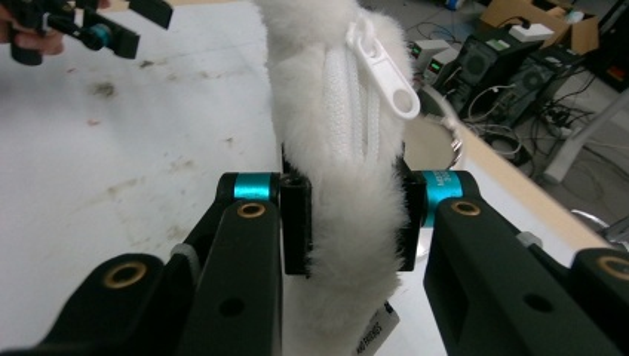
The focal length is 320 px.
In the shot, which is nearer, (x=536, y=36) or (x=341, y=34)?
(x=341, y=34)

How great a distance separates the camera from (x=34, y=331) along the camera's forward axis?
0.209m

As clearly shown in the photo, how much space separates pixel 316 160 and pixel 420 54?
5.890 ft

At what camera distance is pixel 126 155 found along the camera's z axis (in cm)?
31.0

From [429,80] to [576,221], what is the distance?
56.51 inches

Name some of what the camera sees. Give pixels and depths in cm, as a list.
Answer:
- bowl [436, 140]: 23.6 cm
- furry pouch [341, 149]: 9.1 cm

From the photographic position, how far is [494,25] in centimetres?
215.4

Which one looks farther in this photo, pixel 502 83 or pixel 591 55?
pixel 591 55

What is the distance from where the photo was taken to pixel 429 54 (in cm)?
167.6

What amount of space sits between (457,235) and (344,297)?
45 millimetres

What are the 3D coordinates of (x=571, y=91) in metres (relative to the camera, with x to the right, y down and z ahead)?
(1.563, -0.530, 1.929)

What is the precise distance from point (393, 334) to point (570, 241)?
240 millimetres

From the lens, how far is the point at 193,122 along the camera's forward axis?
1.160 feet

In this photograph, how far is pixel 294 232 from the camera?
9.2 cm

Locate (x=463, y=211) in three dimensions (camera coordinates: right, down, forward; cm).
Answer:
(3.5, 0.8, 7.4)

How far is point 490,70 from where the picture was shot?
1.378m

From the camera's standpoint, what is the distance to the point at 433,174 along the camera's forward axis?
0.305 ft

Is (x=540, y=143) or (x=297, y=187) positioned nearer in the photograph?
(x=297, y=187)
